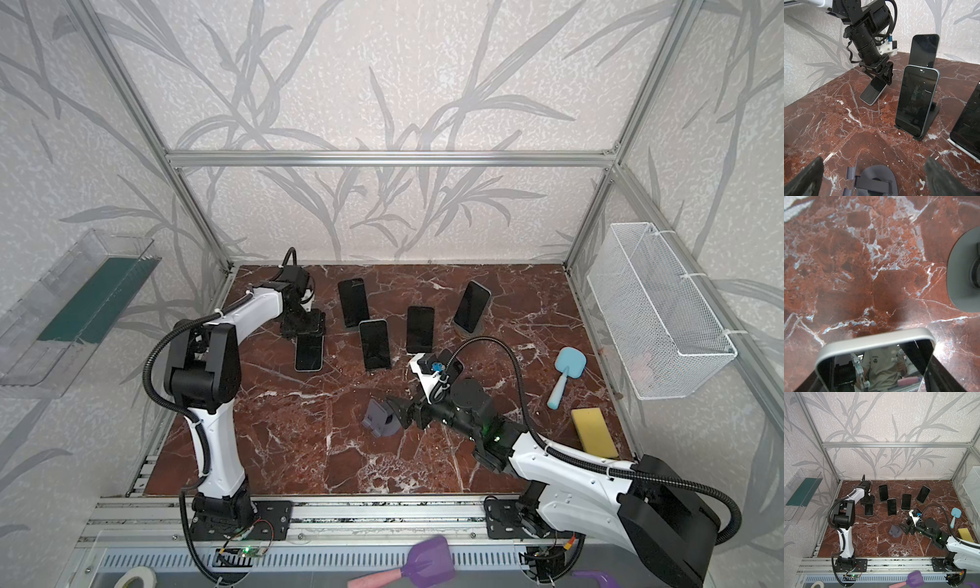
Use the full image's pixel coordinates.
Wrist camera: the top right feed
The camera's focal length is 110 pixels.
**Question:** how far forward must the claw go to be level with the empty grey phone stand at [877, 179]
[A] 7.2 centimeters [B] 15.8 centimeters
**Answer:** A

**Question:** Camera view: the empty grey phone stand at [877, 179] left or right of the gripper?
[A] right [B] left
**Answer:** A

